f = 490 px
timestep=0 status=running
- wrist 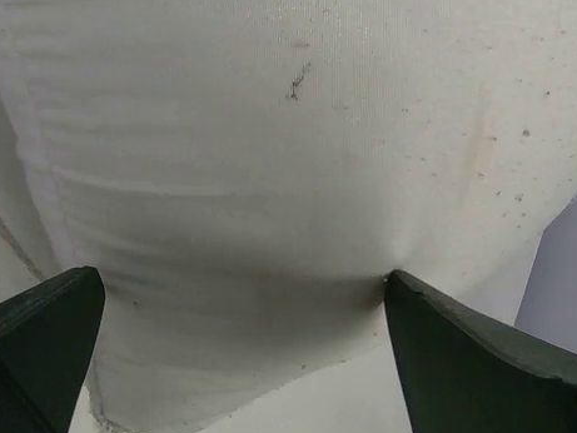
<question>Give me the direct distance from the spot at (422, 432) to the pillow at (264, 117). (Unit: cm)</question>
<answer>8.4 cm</answer>
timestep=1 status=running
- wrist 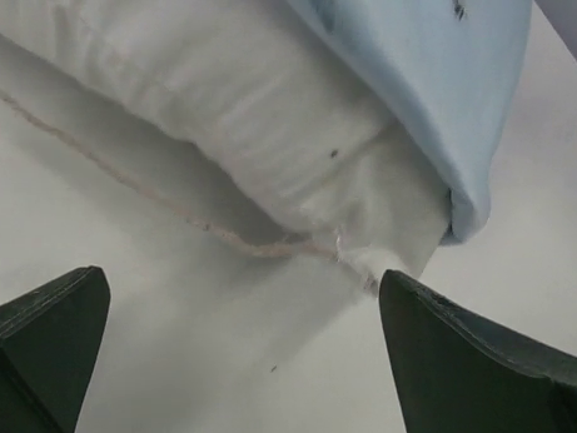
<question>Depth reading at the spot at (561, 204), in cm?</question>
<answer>43.9 cm</answer>
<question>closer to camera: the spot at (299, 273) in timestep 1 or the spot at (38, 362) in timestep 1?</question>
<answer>the spot at (38, 362) in timestep 1</answer>
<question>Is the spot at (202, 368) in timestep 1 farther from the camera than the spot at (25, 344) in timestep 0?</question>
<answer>yes</answer>
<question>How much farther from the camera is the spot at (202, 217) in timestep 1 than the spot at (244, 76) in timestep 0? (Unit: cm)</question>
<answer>14.1 cm</answer>
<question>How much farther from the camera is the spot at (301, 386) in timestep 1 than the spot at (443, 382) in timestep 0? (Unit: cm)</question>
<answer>14.5 cm</answer>
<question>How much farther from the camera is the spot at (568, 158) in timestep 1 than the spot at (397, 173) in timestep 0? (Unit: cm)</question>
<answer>34.0 cm</answer>
